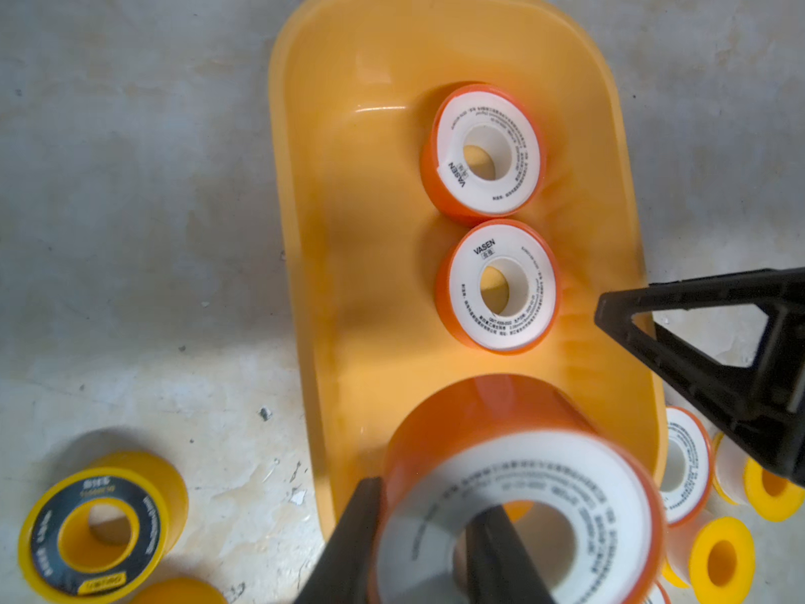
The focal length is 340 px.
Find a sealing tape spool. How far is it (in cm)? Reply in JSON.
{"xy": [77, 569], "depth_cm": 14.5}
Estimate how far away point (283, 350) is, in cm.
18.5
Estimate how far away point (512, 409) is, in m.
0.075
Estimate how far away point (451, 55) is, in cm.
17.6
